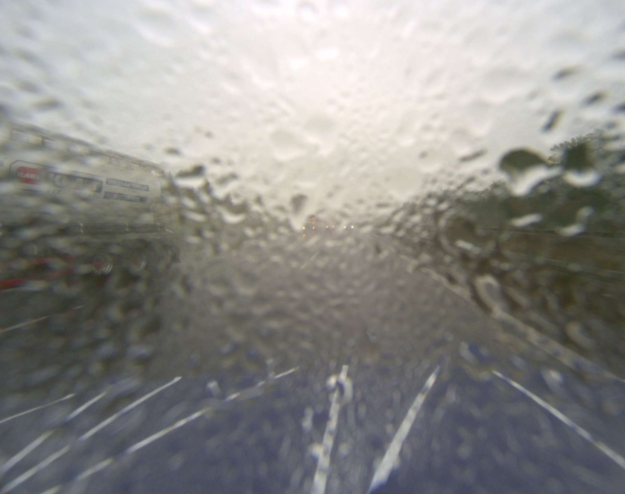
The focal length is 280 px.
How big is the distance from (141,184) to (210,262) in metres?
4.29

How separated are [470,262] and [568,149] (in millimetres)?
39420

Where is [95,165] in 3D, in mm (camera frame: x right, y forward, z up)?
(-5729, 8190, 2241)

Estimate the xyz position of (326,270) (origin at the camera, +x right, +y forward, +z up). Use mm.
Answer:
(595, 9804, -768)

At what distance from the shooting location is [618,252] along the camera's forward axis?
3712 millimetres

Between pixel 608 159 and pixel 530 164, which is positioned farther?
pixel 530 164

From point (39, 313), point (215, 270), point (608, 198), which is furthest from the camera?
point (608, 198)

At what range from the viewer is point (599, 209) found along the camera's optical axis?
2835cm

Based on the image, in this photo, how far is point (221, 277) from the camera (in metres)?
9.54

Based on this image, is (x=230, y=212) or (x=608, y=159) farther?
(x=230, y=212)

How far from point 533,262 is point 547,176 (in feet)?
143

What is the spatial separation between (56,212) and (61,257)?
1186mm

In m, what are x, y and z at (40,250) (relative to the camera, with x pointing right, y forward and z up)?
(-6.32, 7.52, -0.04)

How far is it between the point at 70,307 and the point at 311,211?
48.2 metres

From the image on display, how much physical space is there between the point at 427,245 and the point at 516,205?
142 feet

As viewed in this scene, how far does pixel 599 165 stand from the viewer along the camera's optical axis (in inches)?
1148

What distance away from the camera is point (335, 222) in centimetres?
6568

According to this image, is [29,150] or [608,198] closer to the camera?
[29,150]

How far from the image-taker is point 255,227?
4765 cm

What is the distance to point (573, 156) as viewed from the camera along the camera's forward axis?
3306 cm

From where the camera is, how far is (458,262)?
9905 mm

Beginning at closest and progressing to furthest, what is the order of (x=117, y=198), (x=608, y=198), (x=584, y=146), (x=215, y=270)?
(x=117, y=198) → (x=215, y=270) → (x=608, y=198) → (x=584, y=146)

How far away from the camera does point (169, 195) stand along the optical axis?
11.1 metres
